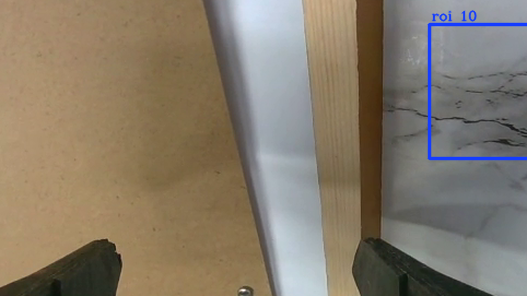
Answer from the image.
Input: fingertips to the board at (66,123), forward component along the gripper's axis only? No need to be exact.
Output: 5 cm
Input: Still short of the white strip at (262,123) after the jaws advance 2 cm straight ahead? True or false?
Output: True
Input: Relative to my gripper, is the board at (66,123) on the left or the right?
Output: Left
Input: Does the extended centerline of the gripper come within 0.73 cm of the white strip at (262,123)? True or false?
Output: False
